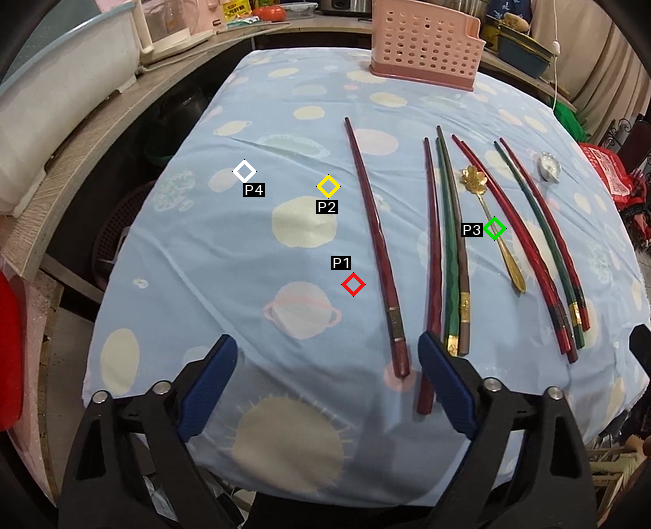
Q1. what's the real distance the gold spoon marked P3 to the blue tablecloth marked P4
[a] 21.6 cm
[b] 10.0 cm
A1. [a] 21.6 cm

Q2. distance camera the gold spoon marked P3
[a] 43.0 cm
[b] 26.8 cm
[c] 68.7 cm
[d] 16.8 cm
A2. [d] 16.8 cm

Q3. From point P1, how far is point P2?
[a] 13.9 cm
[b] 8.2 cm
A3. [b] 8.2 cm

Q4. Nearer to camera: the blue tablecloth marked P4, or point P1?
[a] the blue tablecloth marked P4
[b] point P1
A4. [b] point P1

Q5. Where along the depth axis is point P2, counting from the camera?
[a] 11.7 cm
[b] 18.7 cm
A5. [b] 18.7 cm

